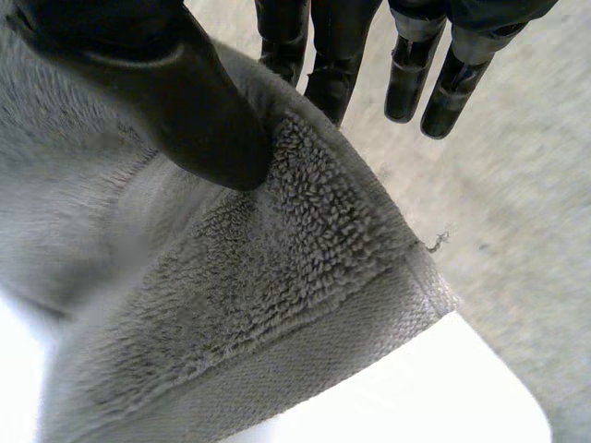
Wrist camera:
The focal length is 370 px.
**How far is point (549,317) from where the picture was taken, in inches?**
Around 20.9 inches.

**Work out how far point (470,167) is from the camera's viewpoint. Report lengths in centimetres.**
It's 57.6 centimetres away.

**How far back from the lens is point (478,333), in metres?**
Approximately 0.586 metres.

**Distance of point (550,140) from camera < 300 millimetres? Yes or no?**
no

